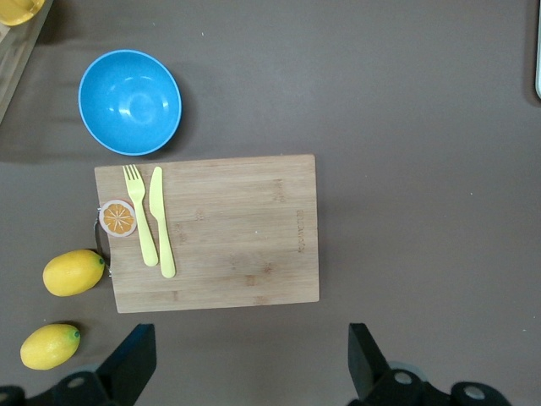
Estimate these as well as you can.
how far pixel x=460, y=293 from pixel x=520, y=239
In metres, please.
0.131 m
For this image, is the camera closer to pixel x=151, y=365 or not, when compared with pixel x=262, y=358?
Yes
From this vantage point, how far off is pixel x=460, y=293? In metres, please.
0.551 m
